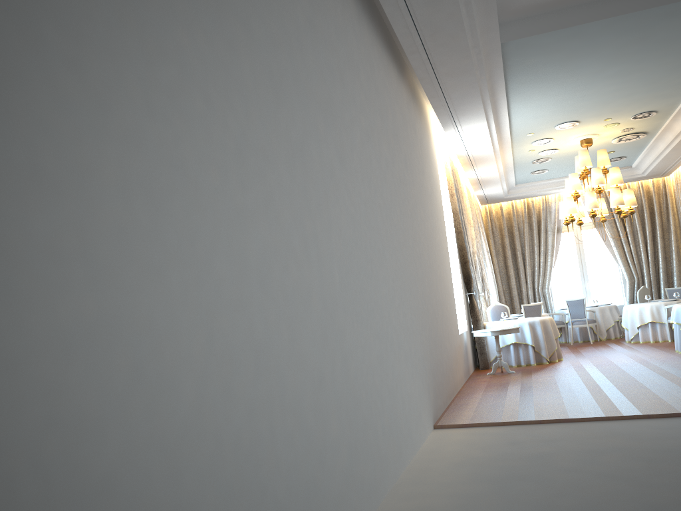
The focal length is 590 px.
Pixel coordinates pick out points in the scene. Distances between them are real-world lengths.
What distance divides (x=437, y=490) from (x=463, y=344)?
19.5 feet

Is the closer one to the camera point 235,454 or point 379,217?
point 235,454

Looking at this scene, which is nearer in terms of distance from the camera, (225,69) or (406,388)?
(225,69)

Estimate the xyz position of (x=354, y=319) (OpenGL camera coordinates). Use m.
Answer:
(0.09, -0.43, -3.99)

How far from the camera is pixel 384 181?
5.54 m

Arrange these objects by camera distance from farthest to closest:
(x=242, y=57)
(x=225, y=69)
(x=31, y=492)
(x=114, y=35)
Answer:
(x=242, y=57) > (x=225, y=69) > (x=114, y=35) > (x=31, y=492)

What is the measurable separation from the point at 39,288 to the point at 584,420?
5.64 m

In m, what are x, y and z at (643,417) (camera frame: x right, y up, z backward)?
(2.92, -1.56, -5.69)

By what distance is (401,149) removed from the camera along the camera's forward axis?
264 inches

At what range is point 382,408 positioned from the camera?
4.39 m

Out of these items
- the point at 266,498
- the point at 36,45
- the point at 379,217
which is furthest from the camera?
the point at 379,217

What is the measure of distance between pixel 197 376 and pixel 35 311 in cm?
74

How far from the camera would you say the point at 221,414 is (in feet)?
7.15

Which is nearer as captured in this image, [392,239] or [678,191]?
[392,239]

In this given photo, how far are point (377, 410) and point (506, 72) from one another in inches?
222

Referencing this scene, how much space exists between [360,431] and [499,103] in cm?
682

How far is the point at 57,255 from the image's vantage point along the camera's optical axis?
1.52 meters

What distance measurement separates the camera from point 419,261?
22.4 feet

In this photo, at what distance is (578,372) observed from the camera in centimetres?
916

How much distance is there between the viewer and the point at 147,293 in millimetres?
1854

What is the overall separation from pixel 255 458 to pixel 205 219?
98 centimetres

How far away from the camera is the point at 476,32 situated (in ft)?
20.8

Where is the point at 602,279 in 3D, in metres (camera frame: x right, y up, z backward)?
(10.00, -0.90, -22.48)
